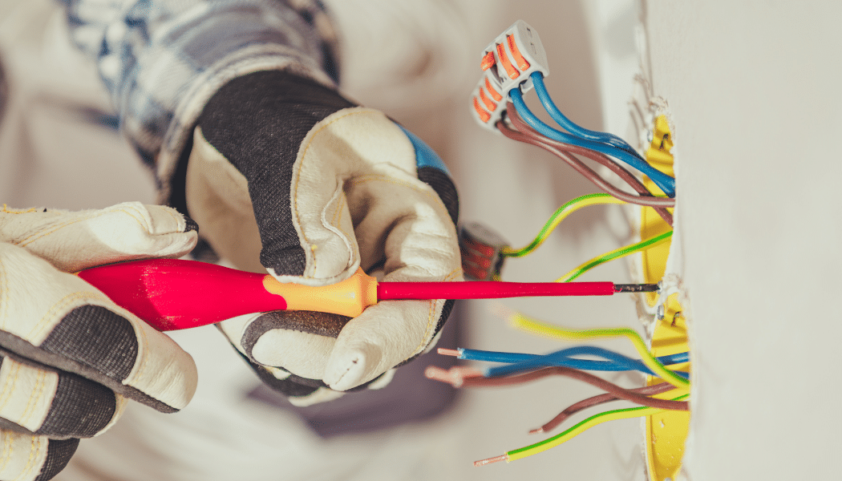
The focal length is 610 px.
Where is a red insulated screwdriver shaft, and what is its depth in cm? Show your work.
Location: (263, 293)
Opposite edges: (82, 276), (654, 288)
Span in the image = √((654 − 82)² + (288 − 276)²) = 572 px
Physical span ≈ 20.2 cm
Depth = focal length × physical span ÷ span in the image = 610 × 20.2 ÷ 572 = 21.5 cm
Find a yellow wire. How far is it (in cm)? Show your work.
Location: (585, 427)
Opposite edges: (506, 456), (686, 394)
Span in the image = √((686 − 506)² + (456 − 394)²) = 190 px
Physical span ≈ 7.2 cm
Depth = focal length × physical span ÷ span in the image = 610 × 7.2 ÷ 190 = 23.1 cm
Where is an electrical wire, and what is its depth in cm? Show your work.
Location: (540, 373)
Opposite edges: (424, 370), (687, 406)
Span in the image = √((687 − 424)² + (406 − 370)²) = 265 px
Physical span ≈ 8.7 cm
Depth = focal length × physical span ÷ span in the image = 610 × 8.7 ÷ 265 = 20.0 cm
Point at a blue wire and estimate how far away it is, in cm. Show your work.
Location: (567, 361)
Opposite edges: (459, 357), (686, 361)
Span in the image = √((686 − 459)² + (361 − 357)²) = 227 px
Physical span ≈ 8.2 cm
Depth = focal length × physical span ÷ span in the image = 610 × 8.2 ÷ 227 = 22.0 cm
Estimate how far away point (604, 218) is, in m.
0.312
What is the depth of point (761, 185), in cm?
17.1
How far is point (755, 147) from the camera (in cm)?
17.4
